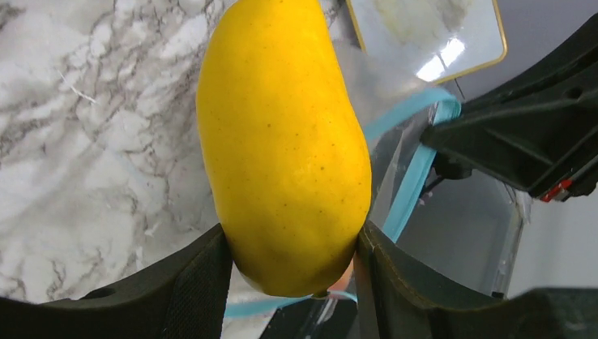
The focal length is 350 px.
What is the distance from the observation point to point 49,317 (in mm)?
44

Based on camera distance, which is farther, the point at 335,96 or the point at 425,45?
the point at 425,45

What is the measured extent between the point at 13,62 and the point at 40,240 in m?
0.142

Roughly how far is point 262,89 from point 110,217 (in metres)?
0.264

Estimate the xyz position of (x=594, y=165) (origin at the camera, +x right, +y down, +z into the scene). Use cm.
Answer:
(17.5, -0.3, 20.0)

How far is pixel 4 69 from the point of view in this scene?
0.282 m

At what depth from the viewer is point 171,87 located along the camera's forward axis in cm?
36.6

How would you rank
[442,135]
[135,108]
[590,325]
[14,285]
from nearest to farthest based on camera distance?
[590,325] < [442,135] < [14,285] < [135,108]

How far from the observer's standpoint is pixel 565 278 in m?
1.946

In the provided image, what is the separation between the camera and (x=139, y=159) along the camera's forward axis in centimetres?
33.8

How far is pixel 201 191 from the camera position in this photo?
374 millimetres

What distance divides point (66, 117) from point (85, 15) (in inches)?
3.74

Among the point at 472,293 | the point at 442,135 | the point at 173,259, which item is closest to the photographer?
the point at 472,293

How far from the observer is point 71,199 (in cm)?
29.9

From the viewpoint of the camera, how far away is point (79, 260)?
0.297 metres

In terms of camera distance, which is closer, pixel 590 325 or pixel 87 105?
pixel 590 325

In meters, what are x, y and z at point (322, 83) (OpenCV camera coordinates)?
(0.008, -0.029, 0.120)

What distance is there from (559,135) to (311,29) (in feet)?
0.565

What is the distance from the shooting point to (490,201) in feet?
2.789

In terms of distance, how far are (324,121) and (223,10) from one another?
1.175 feet

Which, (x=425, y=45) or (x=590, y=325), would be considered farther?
(x=425, y=45)

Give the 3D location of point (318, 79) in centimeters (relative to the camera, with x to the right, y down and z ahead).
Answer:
(0.7, -3.0, 12.0)

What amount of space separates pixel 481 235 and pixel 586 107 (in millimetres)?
690
